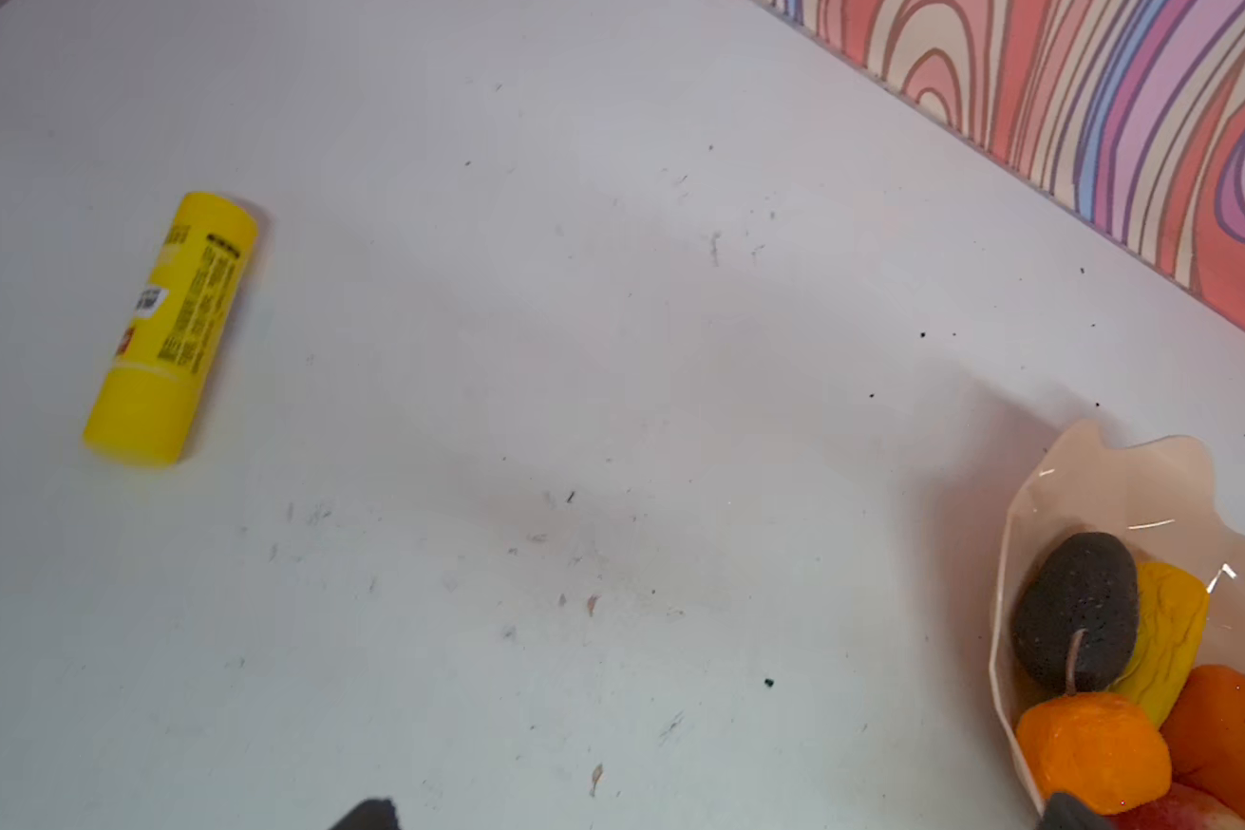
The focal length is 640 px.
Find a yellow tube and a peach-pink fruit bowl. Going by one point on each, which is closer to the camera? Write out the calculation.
Yellow tube: at (175, 327), depth ≈ 22.3 cm
Peach-pink fruit bowl: at (1101, 469), depth ≈ 36.1 cm
Depths: 22.3 < 36.1
Answer: yellow tube
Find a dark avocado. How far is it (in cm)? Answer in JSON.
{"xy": [1077, 609], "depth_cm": 30.4}
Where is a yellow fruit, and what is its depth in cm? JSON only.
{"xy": [1164, 628], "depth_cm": 32.8}
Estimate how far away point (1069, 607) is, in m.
0.306
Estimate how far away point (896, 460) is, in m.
0.362
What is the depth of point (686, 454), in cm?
31.2
